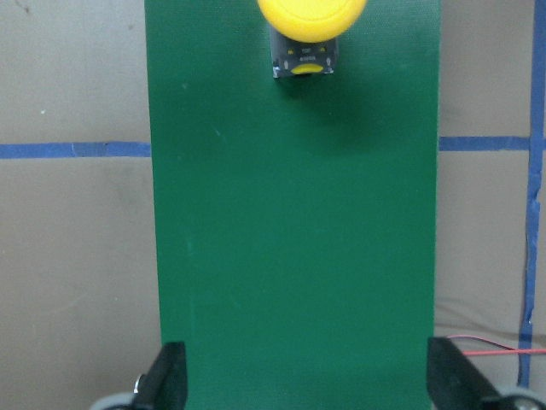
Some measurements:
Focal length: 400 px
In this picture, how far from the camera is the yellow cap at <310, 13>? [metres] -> Approximately 0.135 metres
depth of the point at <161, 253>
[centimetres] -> Approximately 21.0 centimetres
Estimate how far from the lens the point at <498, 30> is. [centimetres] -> Approximately 26.9 centimetres
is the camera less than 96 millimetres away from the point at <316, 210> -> No
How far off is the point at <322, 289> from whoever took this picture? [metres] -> Approximately 0.214 metres
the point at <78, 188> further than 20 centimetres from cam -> Yes
